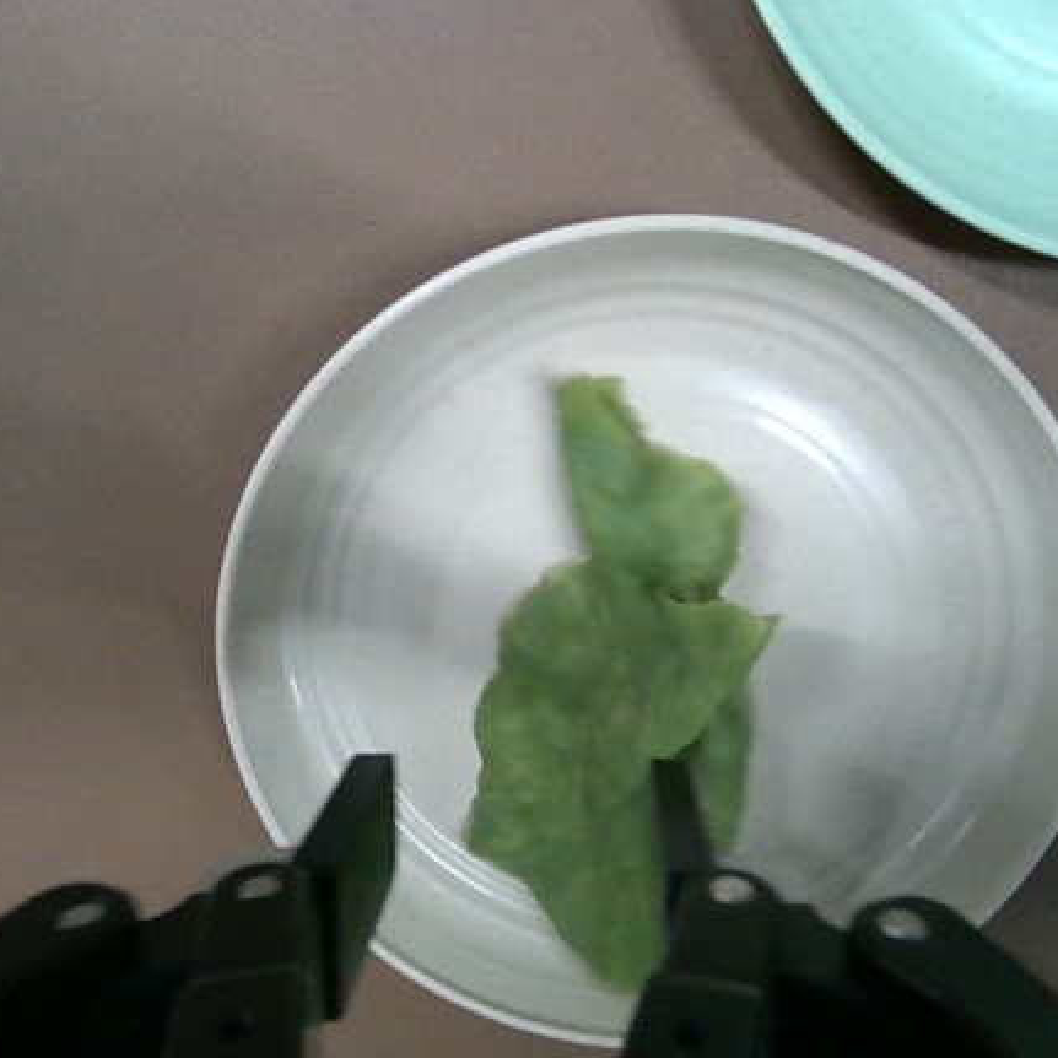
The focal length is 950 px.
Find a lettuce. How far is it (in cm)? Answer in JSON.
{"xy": [612, 666], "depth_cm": 20.9}
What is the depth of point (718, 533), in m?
0.208
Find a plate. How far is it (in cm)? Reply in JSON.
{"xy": [904, 543], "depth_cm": 21.8}
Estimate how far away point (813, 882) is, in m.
0.235
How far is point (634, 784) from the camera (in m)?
0.204
